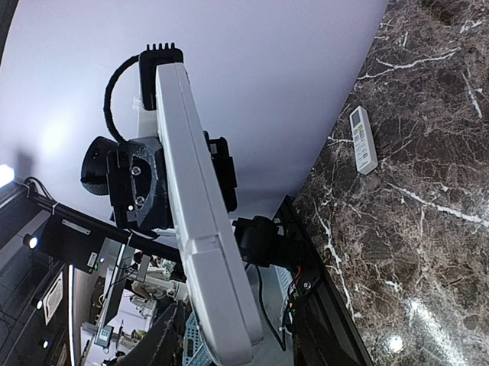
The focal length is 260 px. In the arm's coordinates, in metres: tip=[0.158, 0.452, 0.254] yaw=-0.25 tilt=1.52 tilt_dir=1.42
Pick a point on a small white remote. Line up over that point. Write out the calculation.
Small white remote: at (365, 155)
Going straight down, the gripper lands at: (473, 331)
Error right in the image ≈ 0.018 m (measured parallel to the ground, though from here the point appears left of the landing spot)
Error up in the image ≈ 0.315 m
Image right, in the arm's axes = (cos(yaw), sin(yaw)) = (cos(-0.25), sin(-0.25)) = (0.969, -0.247)
Image up, in the arm's axes = (-sin(yaw), cos(yaw)) = (0.247, 0.969)
Move = error right × image right + error up × image up = 0.018 × (0.969, -0.247) + 0.315 × (0.247, 0.969) = (0.095, 0.301) m
Goal = tip + move = (0.158, 0.452) + (0.095, 0.301) = (0.253, 0.753) m
Length of the move = √(0.095² + 0.301²) = 0.316 m
Lined up already (within 0.02 m)? 0.316 ≥ 0.02, so no
